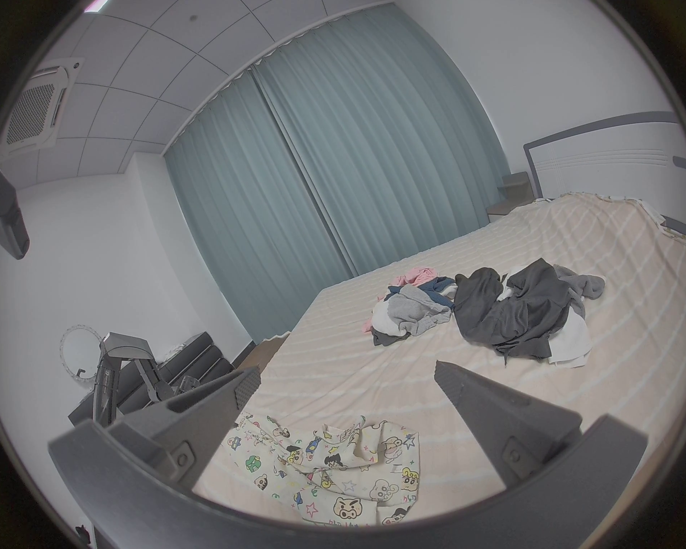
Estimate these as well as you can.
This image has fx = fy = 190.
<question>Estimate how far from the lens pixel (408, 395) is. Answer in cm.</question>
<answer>37 centimeters.</answer>
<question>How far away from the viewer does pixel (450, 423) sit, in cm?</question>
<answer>26 centimeters.</answer>
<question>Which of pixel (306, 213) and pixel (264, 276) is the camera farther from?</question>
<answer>Pixel (264, 276).</answer>
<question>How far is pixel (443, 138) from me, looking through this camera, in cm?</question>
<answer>123 centimeters.</answer>
